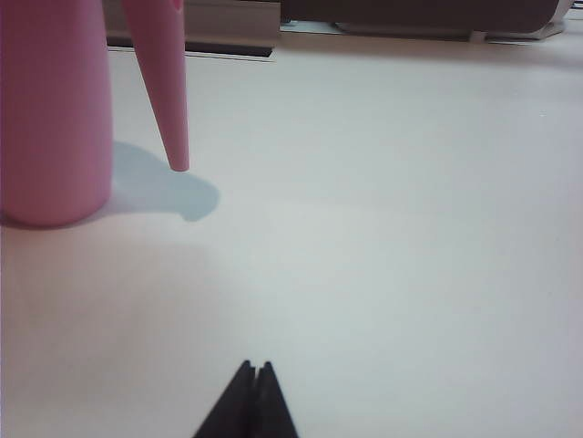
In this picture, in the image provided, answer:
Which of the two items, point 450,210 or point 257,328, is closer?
point 257,328

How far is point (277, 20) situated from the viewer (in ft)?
2.293

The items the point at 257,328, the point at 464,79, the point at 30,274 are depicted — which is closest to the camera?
the point at 257,328

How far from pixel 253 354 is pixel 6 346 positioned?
140mm

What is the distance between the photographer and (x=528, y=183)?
36.9cm

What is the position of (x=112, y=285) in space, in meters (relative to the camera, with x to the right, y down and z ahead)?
(-0.120, 0.044, 0.271)

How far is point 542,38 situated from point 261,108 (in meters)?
0.554

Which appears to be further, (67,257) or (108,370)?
(67,257)

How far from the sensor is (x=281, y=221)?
0.325 metres

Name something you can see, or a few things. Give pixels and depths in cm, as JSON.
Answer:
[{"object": "watering can", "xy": [50, 119], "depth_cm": 26.0}]

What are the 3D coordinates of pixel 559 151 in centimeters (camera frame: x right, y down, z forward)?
(26.3, -6.7, 41.6)

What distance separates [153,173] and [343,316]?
0.224 m

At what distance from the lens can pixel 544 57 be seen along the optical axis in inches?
25.48

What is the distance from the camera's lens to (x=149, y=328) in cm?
24.5

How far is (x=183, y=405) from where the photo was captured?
0.686 ft

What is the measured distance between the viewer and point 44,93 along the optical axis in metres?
0.248

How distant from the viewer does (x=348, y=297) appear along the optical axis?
10.43 inches

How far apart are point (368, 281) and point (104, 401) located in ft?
0.547
